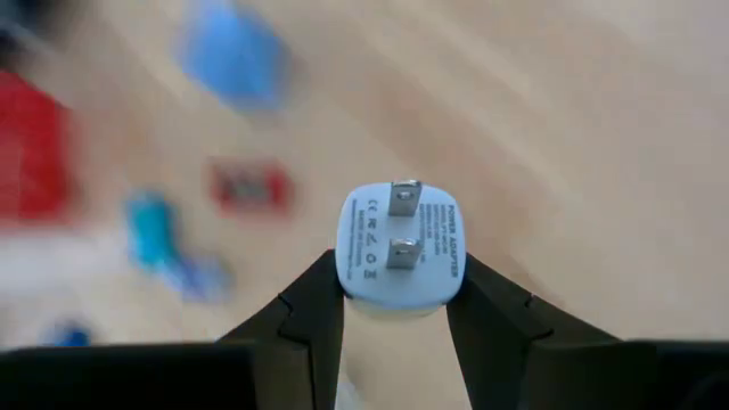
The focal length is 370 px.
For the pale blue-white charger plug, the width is 0.030 meters.
